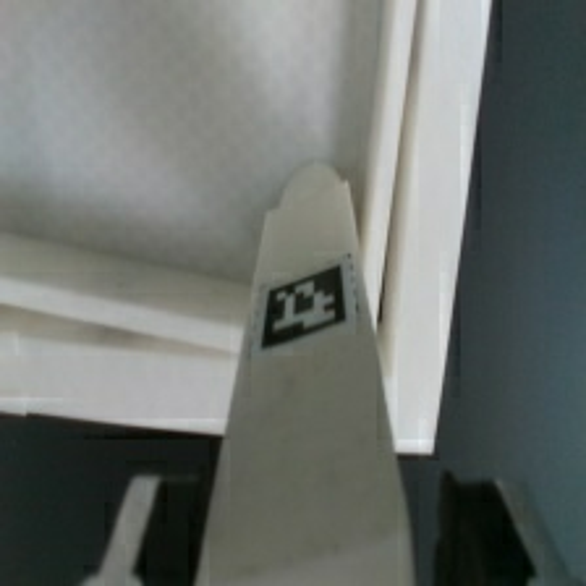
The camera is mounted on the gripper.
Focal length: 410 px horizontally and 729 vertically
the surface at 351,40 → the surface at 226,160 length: 6 cm
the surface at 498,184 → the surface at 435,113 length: 5 cm
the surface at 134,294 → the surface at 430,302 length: 12 cm
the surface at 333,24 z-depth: 16 cm
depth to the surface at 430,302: 16 cm
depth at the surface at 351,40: 16 cm
